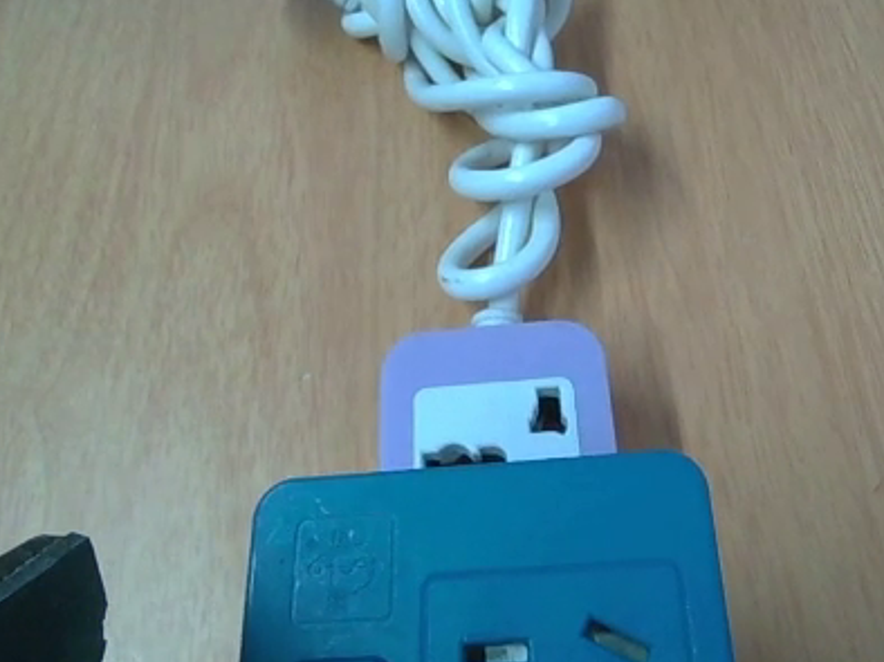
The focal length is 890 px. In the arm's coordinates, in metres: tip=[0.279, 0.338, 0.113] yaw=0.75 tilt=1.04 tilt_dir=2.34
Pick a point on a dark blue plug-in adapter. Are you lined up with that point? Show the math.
Dark blue plug-in adapter: pixel (481, 638)
Where the gripper would land if lowered vertically: (505, 607)
Gap right in the image: about -0.003 m
Gap up in the image: about -0.003 m
Image right, in the arm's axes = (cos(yaw), sin(yaw)) = (cos(0.75), sin(0.75)) = (0.732, 0.682)
Image up, in the arm's axes = (-sin(yaw), cos(yaw)) = (-0.682, 0.732)
Move = gap right * image right + gap up * image up = -0.003 * (0.732, 0.682) + (-0.003) * (-0.682, 0.732) = (0.000, -0.004) m
Target = tip + move = (0.279, 0.338) + (0.000, -0.004) = (0.279, 0.334) m
Length of the move = sqrt(0.000^2 + (-0.004)^2) = 0.004 m
Lined up (within 0.02 m)? 0.004 < 0.02, so yes
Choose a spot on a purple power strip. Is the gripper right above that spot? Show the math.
Purple power strip: pixel (555, 346)
Where the gripper would land if lowered vertically: (505, 607)
Gap right in the image: about 0.010 m
Gap up in the image: about 0.068 m
Image right, in the arm's axes = (cos(yaw), sin(yaw)) = (cos(0.75), sin(0.75)) = (0.732, 0.682)
Image up, in the arm's axes = (-sin(yaw), cos(yaw)) = (-0.682, 0.732)
Move = gap right * image right + gap up * image up = 0.010 * (0.732, 0.682) + 0.068 * (-0.682, 0.732) = (-0.039, 0.057) m
Target = tip + move = (0.279, 0.338) + (-0.039, 0.057) = (0.240, 0.395) m
Length of the move = sqrt((-0.039)^2 + 0.057^2) = 0.069 m
Lined up (within 0.02 m)? 0.069 >= 0.02, so no
